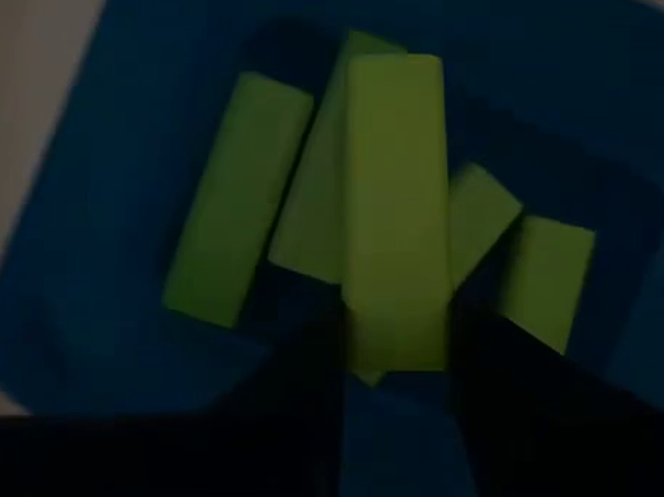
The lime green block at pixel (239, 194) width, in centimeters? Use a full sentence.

From the image, the width of the lime green block at pixel (239, 194) is estimated at 2.3 cm.

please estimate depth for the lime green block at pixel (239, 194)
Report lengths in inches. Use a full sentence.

In this image, the depth of the lime green block at pixel (239, 194) is roughly 5.4 in.

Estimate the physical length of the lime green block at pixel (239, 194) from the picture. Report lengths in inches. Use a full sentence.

Judging from the image, the lime green block at pixel (239, 194) is about 2.8 in long.

